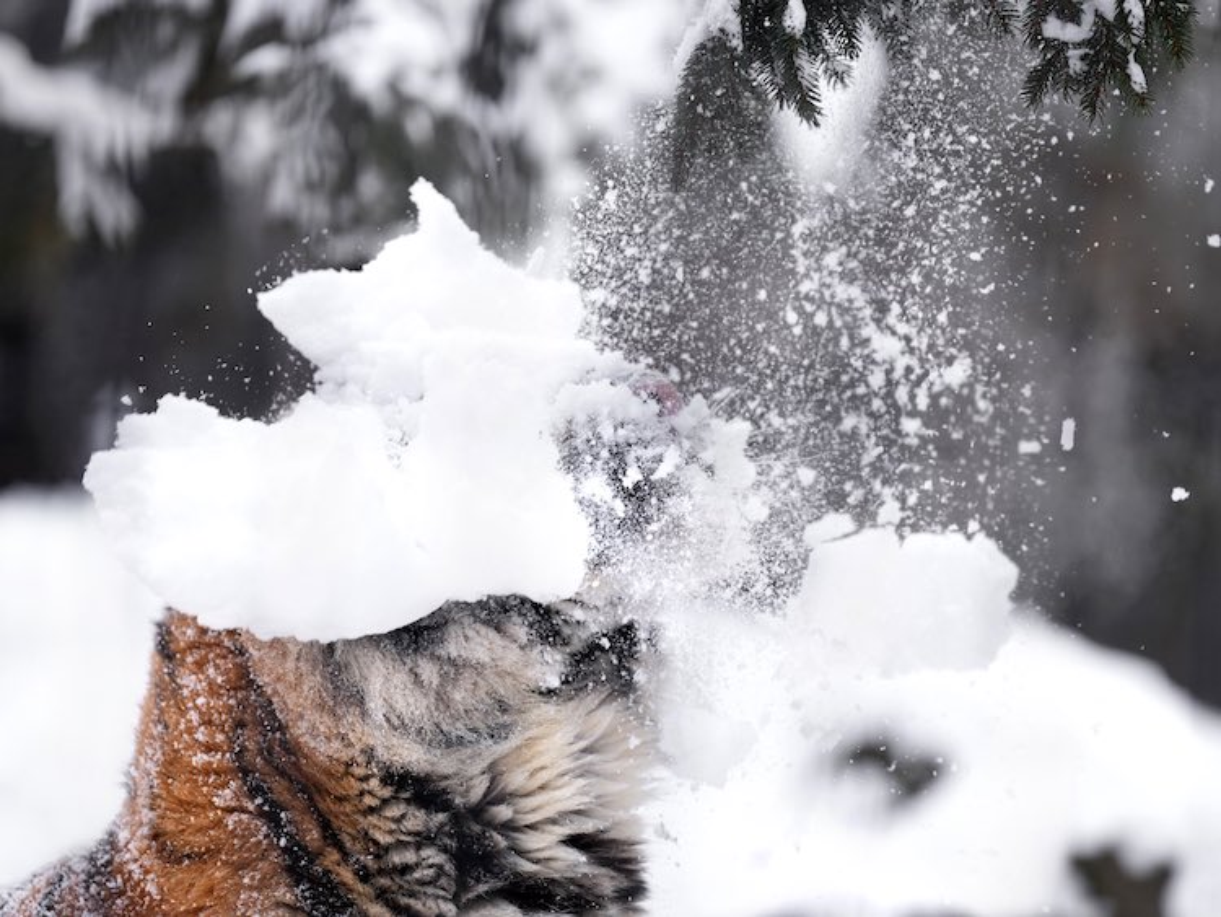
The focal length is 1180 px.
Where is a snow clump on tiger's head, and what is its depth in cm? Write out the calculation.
Position in the image: (419, 456)
Edge pixels: (101, 505), (736, 427)
Apparent size = sqrt((736 - 101)^2 + (505 - 427)^2) = 640 px
True size: about 45.0 cm
Depth = focal length * true size / apparent size = 1180 * 45.0 / 640 = 83.0 cm
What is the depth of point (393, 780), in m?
0.744
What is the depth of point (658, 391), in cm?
87.5
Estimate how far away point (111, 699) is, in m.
0.874
